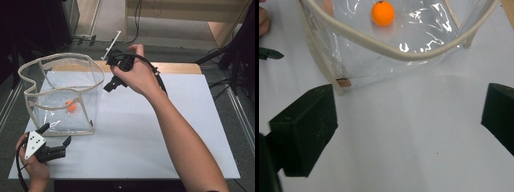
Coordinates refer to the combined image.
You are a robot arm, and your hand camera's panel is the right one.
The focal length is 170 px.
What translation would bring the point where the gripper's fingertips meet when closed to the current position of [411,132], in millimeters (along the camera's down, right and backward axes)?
(52, 27, -177)

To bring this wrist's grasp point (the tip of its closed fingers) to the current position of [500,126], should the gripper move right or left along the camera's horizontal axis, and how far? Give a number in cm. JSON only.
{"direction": "right", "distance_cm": 4.4}

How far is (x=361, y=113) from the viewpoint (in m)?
0.30

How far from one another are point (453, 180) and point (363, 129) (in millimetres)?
168

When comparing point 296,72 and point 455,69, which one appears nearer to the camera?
point 455,69

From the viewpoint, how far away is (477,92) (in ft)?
0.94

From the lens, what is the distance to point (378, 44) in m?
0.10

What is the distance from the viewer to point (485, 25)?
30.2cm

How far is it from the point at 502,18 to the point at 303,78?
0.38m

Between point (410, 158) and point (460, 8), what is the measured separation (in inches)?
11.08

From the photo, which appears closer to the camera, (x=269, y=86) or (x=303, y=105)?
(x=303, y=105)

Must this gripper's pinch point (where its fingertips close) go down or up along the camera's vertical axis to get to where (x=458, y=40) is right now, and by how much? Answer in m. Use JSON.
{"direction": "up", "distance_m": 0.042}

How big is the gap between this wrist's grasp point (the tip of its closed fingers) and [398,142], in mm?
190

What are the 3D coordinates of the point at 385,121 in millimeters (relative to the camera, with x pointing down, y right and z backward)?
(43, -1, -296)

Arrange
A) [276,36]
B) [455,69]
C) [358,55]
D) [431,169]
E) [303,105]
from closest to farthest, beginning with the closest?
[303,105] → [431,169] → [455,69] → [358,55] → [276,36]

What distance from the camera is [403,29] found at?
1.044 feet

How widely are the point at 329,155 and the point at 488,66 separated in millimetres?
313

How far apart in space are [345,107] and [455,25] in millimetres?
246

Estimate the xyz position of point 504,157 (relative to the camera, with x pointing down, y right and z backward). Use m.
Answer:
(0.099, 0.192, -0.267)

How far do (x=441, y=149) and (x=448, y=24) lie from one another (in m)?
0.22

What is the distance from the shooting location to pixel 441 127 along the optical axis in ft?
0.94

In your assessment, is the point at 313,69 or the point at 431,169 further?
the point at 313,69

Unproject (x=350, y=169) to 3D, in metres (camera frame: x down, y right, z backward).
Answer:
(0.121, -0.058, -0.290)

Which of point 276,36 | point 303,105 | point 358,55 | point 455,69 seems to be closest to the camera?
point 303,105

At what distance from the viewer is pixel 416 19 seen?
0.32 metres

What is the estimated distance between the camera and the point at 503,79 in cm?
28.5

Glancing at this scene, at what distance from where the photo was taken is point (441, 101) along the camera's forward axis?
0.29m
